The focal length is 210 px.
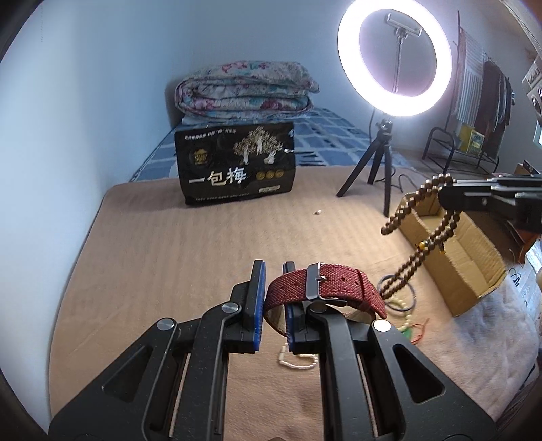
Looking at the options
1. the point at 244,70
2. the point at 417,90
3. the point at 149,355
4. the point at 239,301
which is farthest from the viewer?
the point at 244,70

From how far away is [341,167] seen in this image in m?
0.563

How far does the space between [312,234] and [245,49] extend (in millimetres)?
1408

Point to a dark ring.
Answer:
[396,295]

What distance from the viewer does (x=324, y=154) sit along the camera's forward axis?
657mm

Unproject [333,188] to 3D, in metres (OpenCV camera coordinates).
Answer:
(0.144, -0.060, 0.475)

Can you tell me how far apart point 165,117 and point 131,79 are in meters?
0.383

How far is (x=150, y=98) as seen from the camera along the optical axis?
637 millimetres

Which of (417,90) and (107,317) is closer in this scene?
(107,317)

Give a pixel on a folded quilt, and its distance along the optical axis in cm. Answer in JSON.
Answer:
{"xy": [247, 92], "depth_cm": 90.0}

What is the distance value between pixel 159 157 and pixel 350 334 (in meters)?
0.757

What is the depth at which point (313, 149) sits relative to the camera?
70.4 centimetres

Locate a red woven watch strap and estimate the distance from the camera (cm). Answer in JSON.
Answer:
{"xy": [334, 283], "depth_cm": 7.8}

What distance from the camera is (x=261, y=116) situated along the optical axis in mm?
994

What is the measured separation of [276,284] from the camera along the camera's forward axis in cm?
9.0

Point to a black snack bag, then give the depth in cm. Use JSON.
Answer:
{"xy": [237, 166], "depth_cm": 38.9}

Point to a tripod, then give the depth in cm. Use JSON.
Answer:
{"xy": [384, 135], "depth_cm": 35.6}

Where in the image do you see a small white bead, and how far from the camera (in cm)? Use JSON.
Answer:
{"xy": [317, 212], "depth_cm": 39.8}

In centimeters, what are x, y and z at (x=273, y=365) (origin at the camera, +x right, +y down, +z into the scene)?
(0.2, 16.9, 18.9)

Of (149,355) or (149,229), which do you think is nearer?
(149,355)

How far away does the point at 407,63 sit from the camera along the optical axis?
0.825ft

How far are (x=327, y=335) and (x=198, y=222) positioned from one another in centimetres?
34.4

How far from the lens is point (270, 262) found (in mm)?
307
